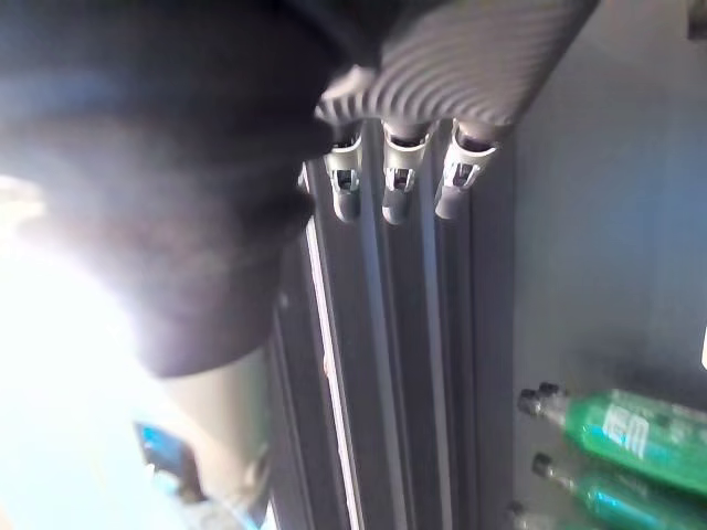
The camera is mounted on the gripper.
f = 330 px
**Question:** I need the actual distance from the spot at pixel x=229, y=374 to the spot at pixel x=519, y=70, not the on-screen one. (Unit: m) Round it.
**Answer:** 0.09 metres

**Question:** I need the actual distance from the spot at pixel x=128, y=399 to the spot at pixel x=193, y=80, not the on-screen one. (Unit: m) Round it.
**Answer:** 0.06 metres

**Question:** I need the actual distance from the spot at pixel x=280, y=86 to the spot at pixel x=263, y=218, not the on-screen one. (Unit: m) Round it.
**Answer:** 0.02 metres

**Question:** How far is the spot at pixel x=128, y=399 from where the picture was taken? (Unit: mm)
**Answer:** 71 millimetres

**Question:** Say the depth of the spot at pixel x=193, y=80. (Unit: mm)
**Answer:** 42 millimetres

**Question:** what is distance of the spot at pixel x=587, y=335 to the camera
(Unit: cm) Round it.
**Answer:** 40 centimetres

